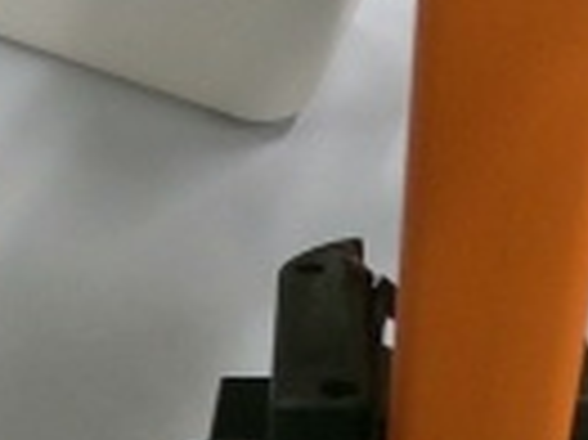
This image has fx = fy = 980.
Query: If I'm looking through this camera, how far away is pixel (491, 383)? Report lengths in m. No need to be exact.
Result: 0.07m
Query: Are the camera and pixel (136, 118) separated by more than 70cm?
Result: No
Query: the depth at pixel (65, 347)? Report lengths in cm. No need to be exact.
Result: 23cm
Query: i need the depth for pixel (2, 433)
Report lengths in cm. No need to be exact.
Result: 21cm
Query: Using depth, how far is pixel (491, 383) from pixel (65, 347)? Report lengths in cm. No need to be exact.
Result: 17cm
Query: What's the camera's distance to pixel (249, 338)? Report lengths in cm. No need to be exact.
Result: 25cm
